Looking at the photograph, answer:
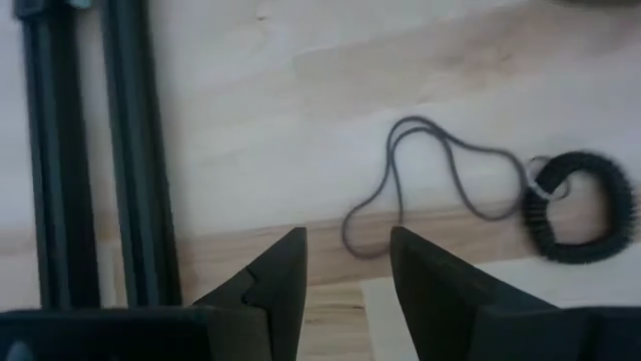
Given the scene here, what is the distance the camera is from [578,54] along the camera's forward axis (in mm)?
165

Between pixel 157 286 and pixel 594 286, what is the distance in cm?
22.3

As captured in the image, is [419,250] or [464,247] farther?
[464,247]

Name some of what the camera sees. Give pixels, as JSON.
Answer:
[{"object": "black ring clip", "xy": [580, 205]}]

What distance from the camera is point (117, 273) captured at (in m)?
0.187

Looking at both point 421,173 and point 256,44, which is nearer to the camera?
point 421,173

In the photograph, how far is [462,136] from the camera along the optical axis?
0.563 feet

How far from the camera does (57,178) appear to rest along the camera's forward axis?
18.5 cm

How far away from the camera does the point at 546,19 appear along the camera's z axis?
0.555 feet

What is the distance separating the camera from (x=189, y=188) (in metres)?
0.194

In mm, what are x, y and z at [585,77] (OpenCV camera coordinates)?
(134, -54, 164)

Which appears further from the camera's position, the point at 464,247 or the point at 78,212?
the point at 78,212

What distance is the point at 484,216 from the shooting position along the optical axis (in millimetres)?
167

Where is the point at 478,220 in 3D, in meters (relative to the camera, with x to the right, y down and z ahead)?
(0.080, 0.019, 0.167)

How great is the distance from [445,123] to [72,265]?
221 mm

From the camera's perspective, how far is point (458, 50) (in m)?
0.175

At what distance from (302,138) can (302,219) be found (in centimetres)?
4.5

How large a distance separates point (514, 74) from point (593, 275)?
0.353 ft
